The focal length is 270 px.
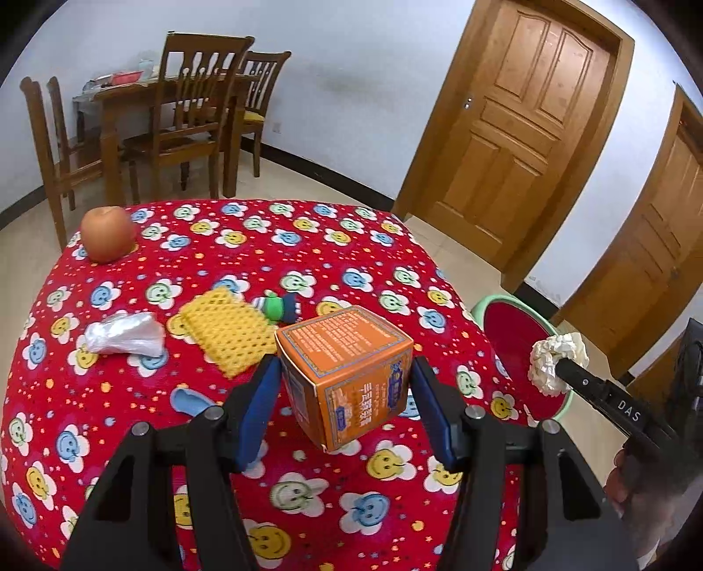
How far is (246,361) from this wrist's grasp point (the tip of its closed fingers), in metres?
0.101

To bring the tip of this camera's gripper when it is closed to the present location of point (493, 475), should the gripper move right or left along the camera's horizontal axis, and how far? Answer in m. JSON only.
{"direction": "right", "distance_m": 0.034}

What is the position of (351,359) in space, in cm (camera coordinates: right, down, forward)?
(0.1, 2.5, 9.8)

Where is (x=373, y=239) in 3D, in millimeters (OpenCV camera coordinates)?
(37, -76, 399)

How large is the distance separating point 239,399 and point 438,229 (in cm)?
195.4

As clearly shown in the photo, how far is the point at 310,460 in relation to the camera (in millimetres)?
160

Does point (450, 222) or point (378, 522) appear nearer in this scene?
point (378, 522)

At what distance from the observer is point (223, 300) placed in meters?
0.221

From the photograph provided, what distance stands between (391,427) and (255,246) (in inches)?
9.76

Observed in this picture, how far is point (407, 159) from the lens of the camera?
4.939ft

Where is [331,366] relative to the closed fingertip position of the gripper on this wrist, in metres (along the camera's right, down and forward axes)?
(-0.006, -0.008, -0.036)

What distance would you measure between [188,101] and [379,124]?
1142 millimetres

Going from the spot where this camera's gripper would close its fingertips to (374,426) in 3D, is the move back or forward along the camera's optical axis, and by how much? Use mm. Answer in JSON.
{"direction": "back", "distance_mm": 19}

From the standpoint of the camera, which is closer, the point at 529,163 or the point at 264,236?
the point at 264,236

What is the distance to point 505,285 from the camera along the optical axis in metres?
1.555

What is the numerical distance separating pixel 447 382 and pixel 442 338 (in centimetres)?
5.8

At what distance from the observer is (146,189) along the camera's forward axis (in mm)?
1211

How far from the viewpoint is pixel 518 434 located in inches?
2.45

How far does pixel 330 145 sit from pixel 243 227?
5.462ft

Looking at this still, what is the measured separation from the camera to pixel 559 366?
178mm

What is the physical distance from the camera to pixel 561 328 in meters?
1.447

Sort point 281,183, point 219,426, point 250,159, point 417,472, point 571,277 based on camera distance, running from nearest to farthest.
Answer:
point 219,426 → point 417,472 → point 571,277 → point 281,183 → point 250,159

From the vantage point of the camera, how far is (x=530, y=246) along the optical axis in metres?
1.379

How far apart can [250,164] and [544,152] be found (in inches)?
82.38

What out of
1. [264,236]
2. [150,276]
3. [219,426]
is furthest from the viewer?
[264,236]

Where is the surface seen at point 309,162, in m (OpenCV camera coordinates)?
(-0.291, -0.955, 1.846)

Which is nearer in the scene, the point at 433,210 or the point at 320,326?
the point at 320,326
